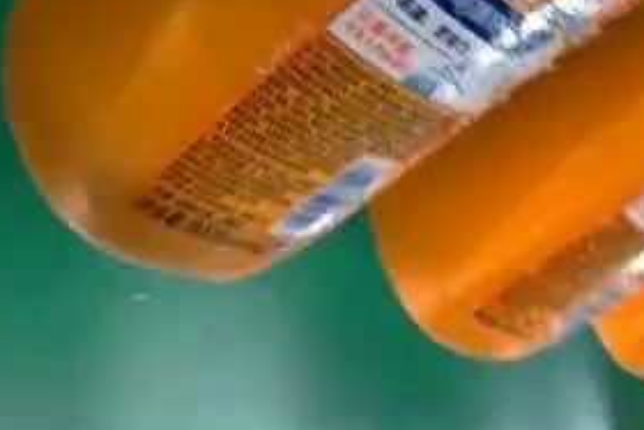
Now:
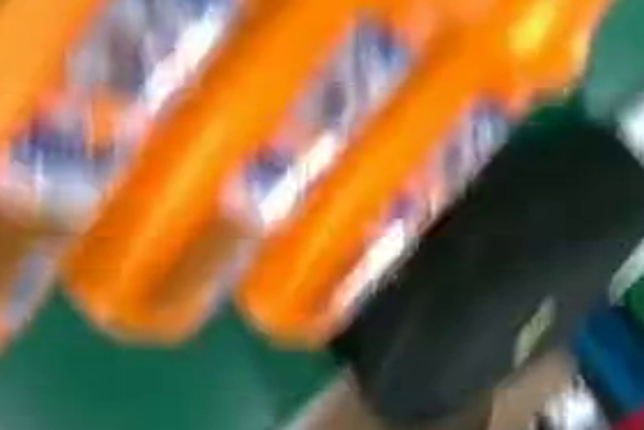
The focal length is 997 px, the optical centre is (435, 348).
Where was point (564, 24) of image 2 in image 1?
out of view
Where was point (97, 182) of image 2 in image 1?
out of view
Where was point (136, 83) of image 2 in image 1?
out of view
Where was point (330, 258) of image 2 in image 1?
out of view
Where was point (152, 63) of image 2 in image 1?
out of view
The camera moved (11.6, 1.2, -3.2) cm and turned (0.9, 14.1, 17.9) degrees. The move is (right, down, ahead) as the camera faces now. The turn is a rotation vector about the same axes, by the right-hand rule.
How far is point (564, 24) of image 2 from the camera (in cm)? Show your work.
Same point in image 1: out of view, so can't triangulate
Depth by eye ≈ 47.6 cm
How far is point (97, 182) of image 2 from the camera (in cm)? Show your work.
Same point in image 1: out of view, so can't triangulate
Depth by eye ≈ 34.5 cm
